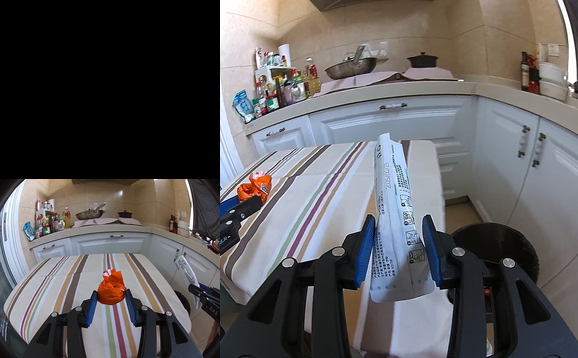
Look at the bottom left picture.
distance camera to the wok at (89, 215) (centimetres) ... 67.4
farther from lens, the beige counter at (104, 227) or the orange crumpled wrapper at (111, 289) ... beige counter
measured depth of the striped tablecloth at (68, 283) (centimetres) ... 28.8
point (148, 229) to the striped tablecloth at (68, 283) straight line (centimetres) ... 82.7
point (166, 278) depth value (centimetres) ... 70.4
point (108, 318) camera distance (centimetres) ... 18.2
